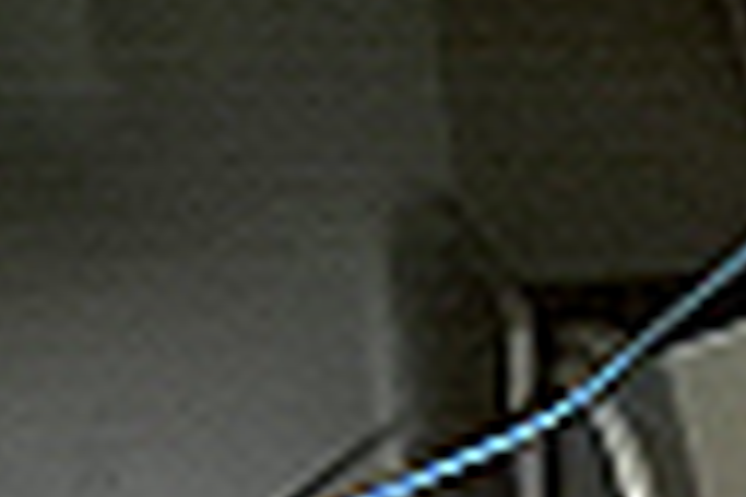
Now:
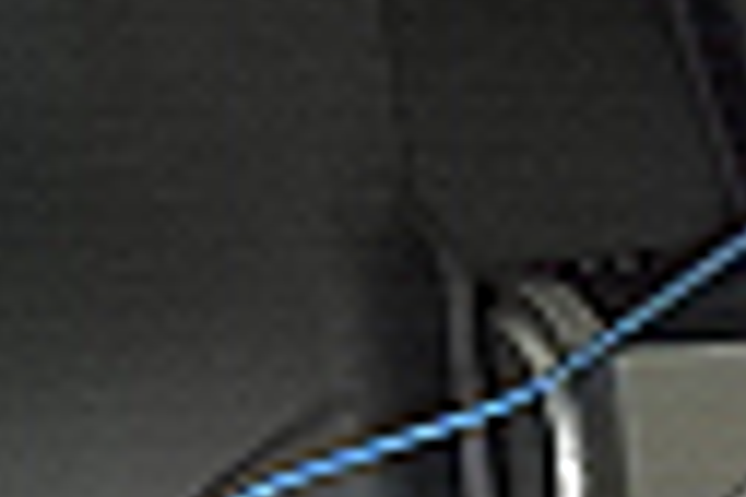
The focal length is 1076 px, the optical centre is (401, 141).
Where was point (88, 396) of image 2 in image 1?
[116, 437]
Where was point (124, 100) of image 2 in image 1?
[155, 108]
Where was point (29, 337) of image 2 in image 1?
[51, 372]
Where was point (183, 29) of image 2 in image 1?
[221, 28]
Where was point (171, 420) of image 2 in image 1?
[205, 464]
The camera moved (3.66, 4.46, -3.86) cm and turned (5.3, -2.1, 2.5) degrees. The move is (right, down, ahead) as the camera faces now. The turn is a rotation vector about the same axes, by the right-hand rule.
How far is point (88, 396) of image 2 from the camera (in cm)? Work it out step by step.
Match in image 1: (116, 437)
Lens distortion: small
Corrected for the turn = (116, 437) rotated by (-5.3, 2.1, -2.5) degrees = (165, 556)
Parallax in y = 556 − 396 = 160 px
Pixels from centre = 556 − 141 = 415 px
Depth = (focal length × move down − pixels from centre × move ahead) / parallax = (1076 × 4.46 − 415 × (-3.86)) / 160 = (4798.96 − (-1601.9)) / 160 = 6400.86 / 160 = 40.0 cm
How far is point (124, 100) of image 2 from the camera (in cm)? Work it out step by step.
Match in image 1: (155, 108)
Lens distortion: small
Corrected for the turn = (155, 108) rotated by (-5.3, 2.1, -2.5) degrees = (197, 217)
Parallax in y = 217 − 100 = 117 px
Pixels from centre = 217 − 141 = 76 px
Depth = (focal length × move down − pixels from centre × move ahead) / parallax = (1076 × 4.46 − 76 × (-3.86)) / 117 = (4798.96 − (-293.36)) / 117 = 5092.32 / 117 = 43.5 cm
